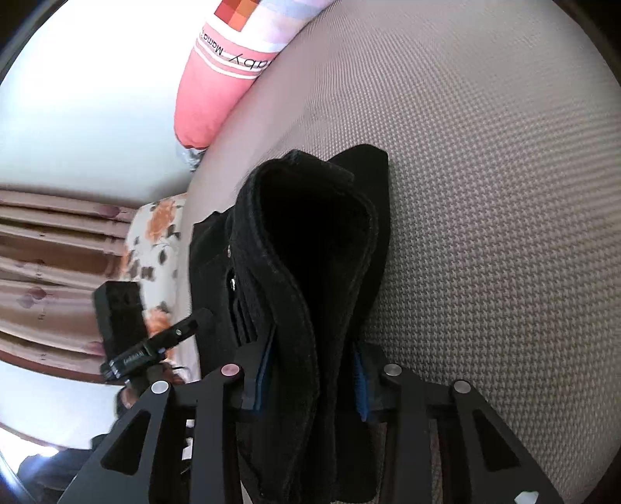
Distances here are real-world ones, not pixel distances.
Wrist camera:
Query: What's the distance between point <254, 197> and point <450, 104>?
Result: Approx. 0.106 meters
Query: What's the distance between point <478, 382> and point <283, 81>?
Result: Approx. 0.346 meters
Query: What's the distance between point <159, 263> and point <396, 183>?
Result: Approx. 0.803 meters
